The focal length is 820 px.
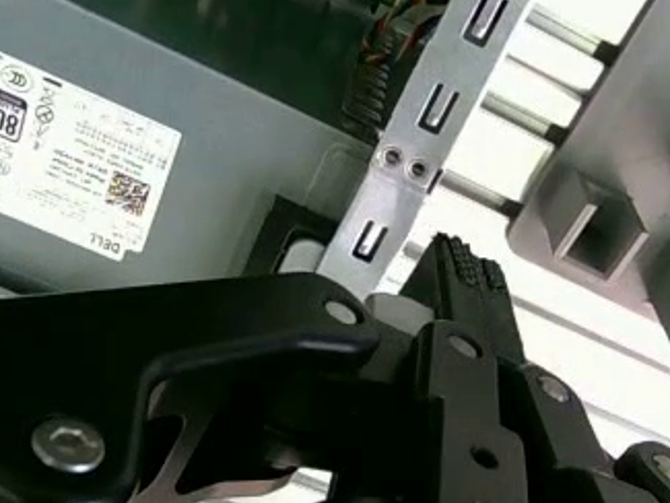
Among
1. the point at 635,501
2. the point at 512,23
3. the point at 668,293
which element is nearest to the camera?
the point at 635,501

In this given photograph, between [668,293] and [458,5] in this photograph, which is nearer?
[458,5]

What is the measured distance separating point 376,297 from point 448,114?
2.64 inches

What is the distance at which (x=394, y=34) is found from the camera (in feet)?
0.927

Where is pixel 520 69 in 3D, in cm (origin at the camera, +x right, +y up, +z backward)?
(7.9, 7.7, -35.3)

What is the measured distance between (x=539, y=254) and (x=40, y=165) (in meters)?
0.239

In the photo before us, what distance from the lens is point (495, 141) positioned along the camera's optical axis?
36.7 centimetres

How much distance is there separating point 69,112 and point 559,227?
0.692ft

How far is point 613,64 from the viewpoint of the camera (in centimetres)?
34.4

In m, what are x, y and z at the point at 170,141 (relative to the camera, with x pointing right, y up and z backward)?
(-0.041, 0.027, -0.214)

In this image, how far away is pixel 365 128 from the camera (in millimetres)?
218

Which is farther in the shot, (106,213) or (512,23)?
(106,213)

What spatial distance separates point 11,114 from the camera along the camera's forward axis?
0.216m

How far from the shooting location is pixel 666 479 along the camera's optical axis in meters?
0.110

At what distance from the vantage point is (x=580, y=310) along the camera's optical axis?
0.399 m

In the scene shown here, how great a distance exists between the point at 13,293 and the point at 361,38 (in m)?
0.150

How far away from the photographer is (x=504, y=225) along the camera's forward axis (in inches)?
15.14

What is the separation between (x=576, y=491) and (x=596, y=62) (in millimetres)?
287

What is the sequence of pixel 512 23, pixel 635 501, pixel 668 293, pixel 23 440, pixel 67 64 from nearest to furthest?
pixel 23 440, pixel 635 501, pixel 512 23, pixel 67 64, pixel 668 293

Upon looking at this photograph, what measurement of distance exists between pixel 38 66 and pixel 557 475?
0.165 m

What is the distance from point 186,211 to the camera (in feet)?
0.729

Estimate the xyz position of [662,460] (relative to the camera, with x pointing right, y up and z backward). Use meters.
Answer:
(0.049, -0.031, -0.116)

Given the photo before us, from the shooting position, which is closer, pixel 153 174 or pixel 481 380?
pixel 481 380
